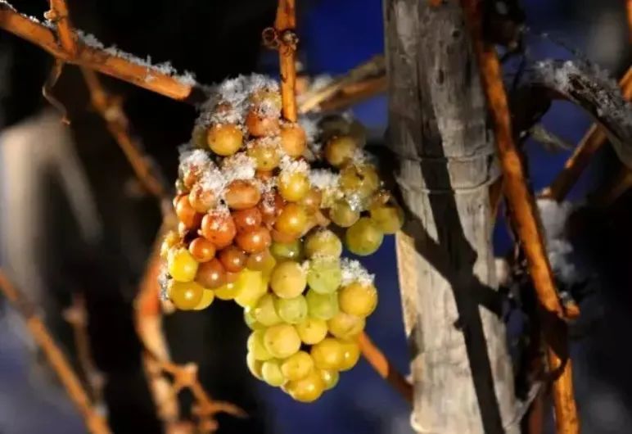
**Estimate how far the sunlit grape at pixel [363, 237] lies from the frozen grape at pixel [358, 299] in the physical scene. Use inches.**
Roughly 0.9 inches.

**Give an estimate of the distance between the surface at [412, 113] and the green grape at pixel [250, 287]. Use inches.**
It's about 3.3 inches.

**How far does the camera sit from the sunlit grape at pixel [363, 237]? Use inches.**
That's 18.1 inches.

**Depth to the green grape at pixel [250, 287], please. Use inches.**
Approximately 18.0 inches.

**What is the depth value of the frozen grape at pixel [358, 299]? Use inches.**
Close to 18.1 inches.

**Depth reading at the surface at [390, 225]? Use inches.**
18.4 inches from the camera.

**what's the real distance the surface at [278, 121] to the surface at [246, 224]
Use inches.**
Around 1.5 inches, point to point.

